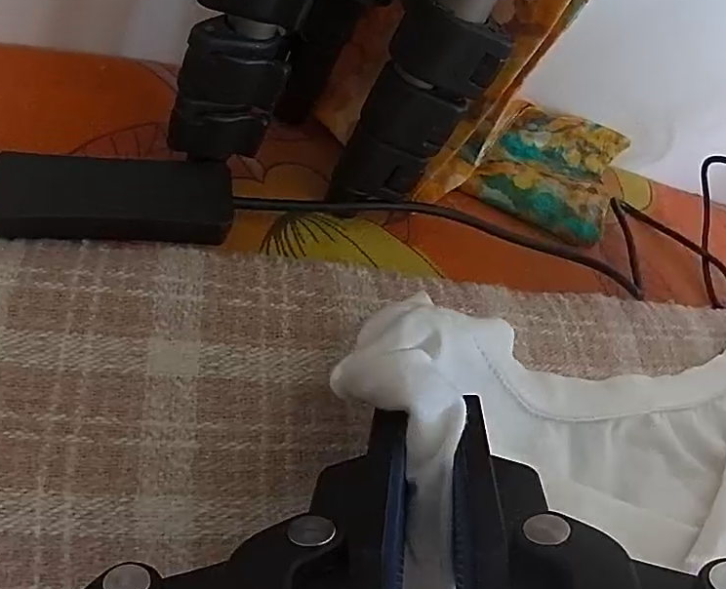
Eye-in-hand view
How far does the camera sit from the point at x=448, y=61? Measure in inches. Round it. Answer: 6
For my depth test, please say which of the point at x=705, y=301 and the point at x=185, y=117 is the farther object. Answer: point at x=705, y=301
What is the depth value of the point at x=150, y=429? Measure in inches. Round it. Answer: 5
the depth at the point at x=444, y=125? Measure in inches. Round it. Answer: 6
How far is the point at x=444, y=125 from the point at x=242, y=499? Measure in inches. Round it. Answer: 4
